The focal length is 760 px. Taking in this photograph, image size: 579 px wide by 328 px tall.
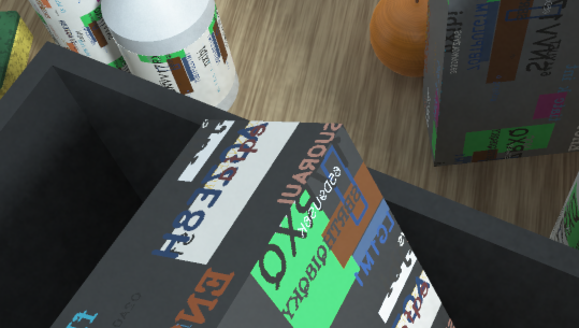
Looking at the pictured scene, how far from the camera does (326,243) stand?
234 mm

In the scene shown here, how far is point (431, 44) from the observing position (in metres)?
0.455

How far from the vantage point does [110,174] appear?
45.3 cm

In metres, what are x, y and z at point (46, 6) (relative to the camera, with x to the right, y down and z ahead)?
(-0.150, -0.097, 0.485)

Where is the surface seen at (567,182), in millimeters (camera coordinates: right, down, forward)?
(183, 12, 494)

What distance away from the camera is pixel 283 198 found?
0.225 meters

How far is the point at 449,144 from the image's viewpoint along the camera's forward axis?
48.6 cm

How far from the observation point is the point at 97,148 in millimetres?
431

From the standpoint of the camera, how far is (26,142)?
1.231 ft

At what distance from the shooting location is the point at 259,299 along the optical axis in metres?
0.212

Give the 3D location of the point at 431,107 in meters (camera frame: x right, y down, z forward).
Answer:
(0.091, -0.037, 0.489)

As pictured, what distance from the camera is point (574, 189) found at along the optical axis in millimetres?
366
